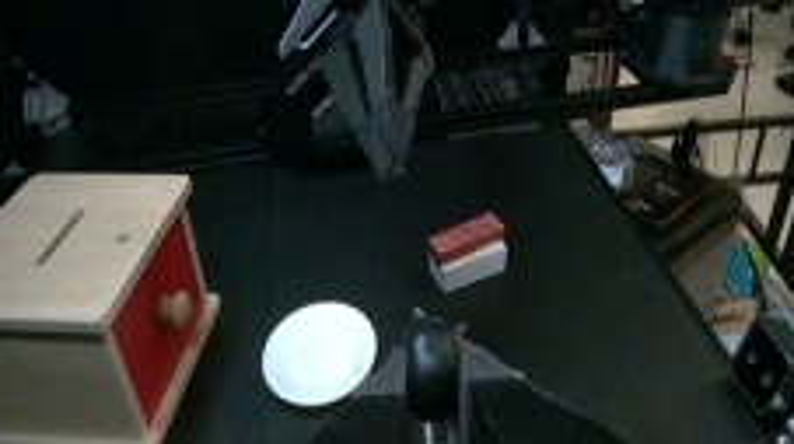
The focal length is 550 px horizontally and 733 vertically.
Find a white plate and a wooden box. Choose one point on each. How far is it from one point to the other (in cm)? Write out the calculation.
White plate: at (323, 351), depth ≈ 48.0 cm
Wooden box: at (96, 316), depth ≈ 35.4 cm
Offset across the image ≈ 13.2 cm
Depth offset = 48.0 − 35.4 = 12.6 cm
Total distance = √(offset across the image² + depth offset²) = √(13.2² + 12.6²) = 18.2 cm
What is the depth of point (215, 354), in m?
0.488
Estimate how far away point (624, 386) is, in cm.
45.0
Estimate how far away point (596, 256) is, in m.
0.562
